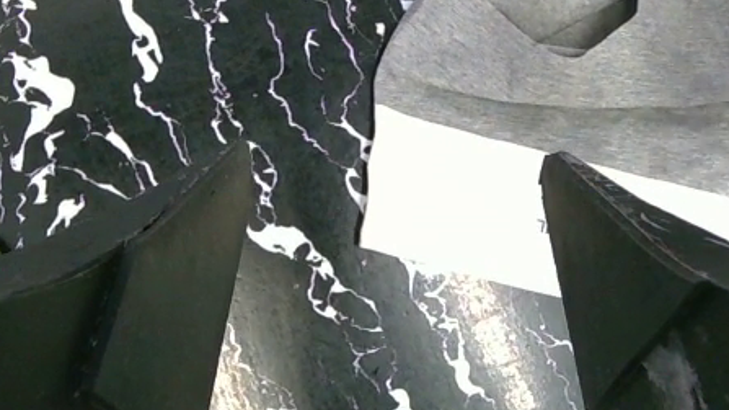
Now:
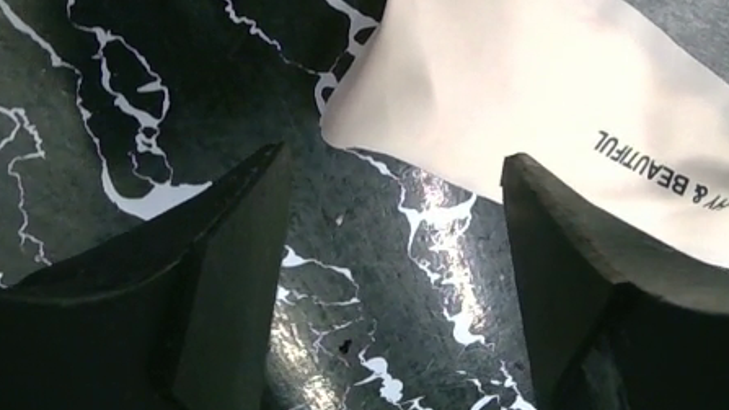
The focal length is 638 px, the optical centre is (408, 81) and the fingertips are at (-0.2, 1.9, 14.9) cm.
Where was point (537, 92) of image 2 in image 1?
[470, 186]
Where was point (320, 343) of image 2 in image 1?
[358, 364]
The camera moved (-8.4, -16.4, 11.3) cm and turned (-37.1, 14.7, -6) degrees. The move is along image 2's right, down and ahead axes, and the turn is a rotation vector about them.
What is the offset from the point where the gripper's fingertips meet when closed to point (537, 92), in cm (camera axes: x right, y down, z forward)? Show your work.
In image 1: (470, 186)
Lens distortion: small
Without the rotation = (470, 186) rotated by (37.1, -14.7, 6) degrees = (308, -260)
Parallax in y = -260 - 92 = -352 px
Pixels from centre = -260 - 81 = -341 px
Depth = (focal length × move down - pixels from centre × move ahead) / parallax = (638 × (-16.4) - (-341) × 11.3) / (-352) = (-10463.2 - (-3853.3)) / (-352) = -6609.9 / (-352) = 18.8 cm
Right of the camera = (x - centre x) × depth / focal length = (537 - 408) × 18.8 / 638 = 3.8 cm
Down from the camera = (y - centre y) × depth / focal length = (92 - 81) × 18.8 / 638 = 0.3 cm
From the fingertips = (right, down, depth) - fingertips = (3.8, 0.3, 18.8) - (-0.2, 1.9, 14.9) = (4.0, -1.6, 3.9) cm
Between the fingers? no
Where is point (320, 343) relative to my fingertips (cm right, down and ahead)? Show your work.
In image 1: (358, 364)
Lens distortion: small
Without the rotation = (358, 364) rotated by (37.1, -14.7, 6) degrees = (181, -82)
Parallax in y = -82 - 343 = -425 px
Pixels from centre = -82 - 81 = -163 px
Depth = (focal length × move down - pixels from centre × move ahead) / parallax = (638 × (-16.4) - (-163) × 11.3) / (-425) = (-10463.2 - (-1841.9)) / (-425) = -8621.3 / (-425) = 20.3 cm
Right of the camera = (x - centre x) × depth / focal length = (320 - 408) × 20.3 / 638 = -2.8 cm
Down from the camera = (y - centre y) × depth / focal length = (343 - 81) × 20.3 / 638 = 8.3 cm
From the fingertips = (right, down, depth) - fingertips = (-2.8, 8.3, 20.3) - (-0.2, 1.9, 14.9) = (-2.6, 6.4, 5.4) cm
Between the fingers? no
